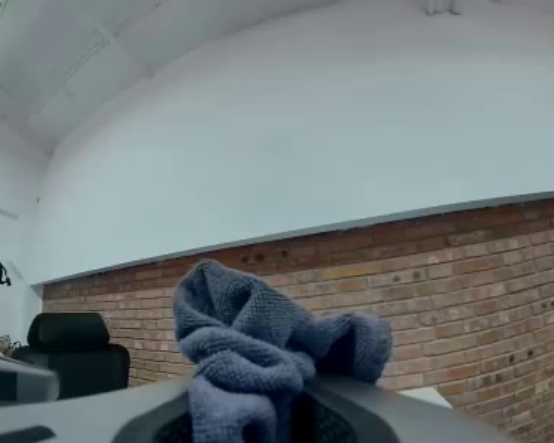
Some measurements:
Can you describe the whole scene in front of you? A bunched-up blue-grey cloth is at my gripper in the foreground. Behind it is a wall with brick on its lower part and plain white above, under a pale ceiling. A black office chair stands at the left.
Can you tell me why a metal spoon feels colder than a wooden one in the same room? Metal conducts heat away from the hand faster than wood does.
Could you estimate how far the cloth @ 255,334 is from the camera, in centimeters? 7.6
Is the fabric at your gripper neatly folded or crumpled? Crumpled
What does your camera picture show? It shows a blue-grey cloth at my gripper in a room with a brick and white wall and a black chair.
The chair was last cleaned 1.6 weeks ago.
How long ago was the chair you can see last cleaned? 1.6 weeks ago
